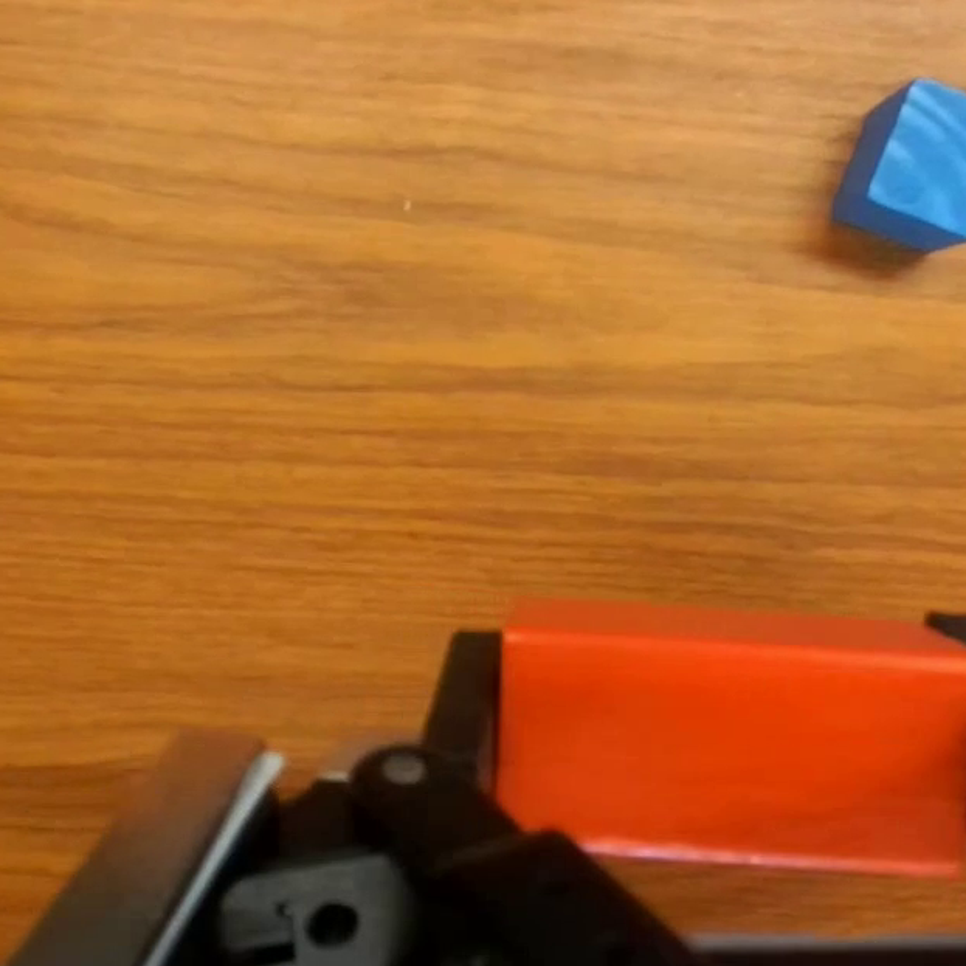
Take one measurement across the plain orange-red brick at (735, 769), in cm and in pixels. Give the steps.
Physical size ≈ 3.3 cm
Endpoints: (729, 864), (746, 613)
Apparent size = sqrt((746 - 729)^2 + (864 - 613)^2) = 252 px
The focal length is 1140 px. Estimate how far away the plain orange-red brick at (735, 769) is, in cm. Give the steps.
Depth = focal length * physical size / apparent size = 1140 * 3.3 / 252 = 14.9 cm
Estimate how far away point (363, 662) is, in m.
0.318
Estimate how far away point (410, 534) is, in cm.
31.3
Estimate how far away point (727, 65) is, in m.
0.295
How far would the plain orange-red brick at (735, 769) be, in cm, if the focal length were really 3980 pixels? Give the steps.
Depth = focal length * physical size / apparent size = 3980 * 3.3 / 252 = 52.1 cm
